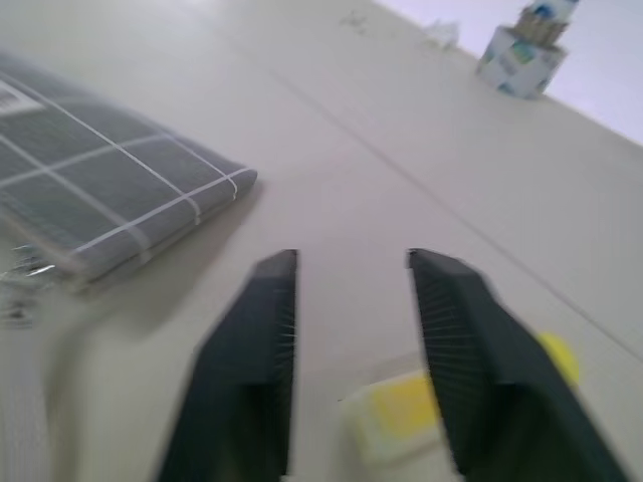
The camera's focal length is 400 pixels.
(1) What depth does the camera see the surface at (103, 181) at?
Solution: roughly 6.7 in
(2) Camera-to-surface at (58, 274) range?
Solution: roughly 5.5 in
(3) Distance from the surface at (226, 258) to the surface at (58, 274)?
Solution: roughly 2.5 in
